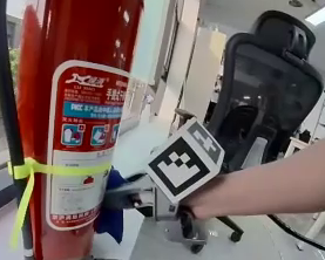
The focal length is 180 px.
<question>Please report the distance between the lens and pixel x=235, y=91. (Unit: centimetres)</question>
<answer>81 cm</answer>
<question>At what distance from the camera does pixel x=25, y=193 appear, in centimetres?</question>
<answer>12 cm</answer>
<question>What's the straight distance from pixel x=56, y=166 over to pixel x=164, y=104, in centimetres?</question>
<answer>284 cm</answer>
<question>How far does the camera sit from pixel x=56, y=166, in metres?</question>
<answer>0.15 m</answer>
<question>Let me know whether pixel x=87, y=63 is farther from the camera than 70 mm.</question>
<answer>Yes</answer>
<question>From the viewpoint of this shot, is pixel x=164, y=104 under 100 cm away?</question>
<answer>No</answer>
